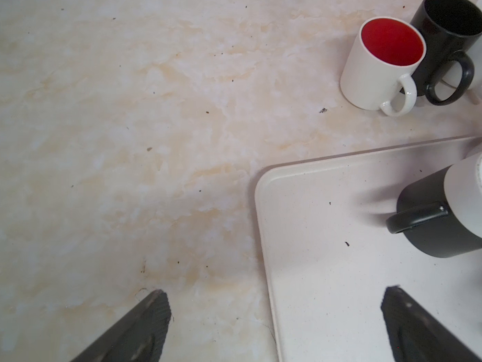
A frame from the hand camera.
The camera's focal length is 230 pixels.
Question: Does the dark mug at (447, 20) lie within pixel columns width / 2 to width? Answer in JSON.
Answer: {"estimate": "yes"}

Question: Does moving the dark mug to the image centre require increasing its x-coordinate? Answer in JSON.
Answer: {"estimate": "no"}

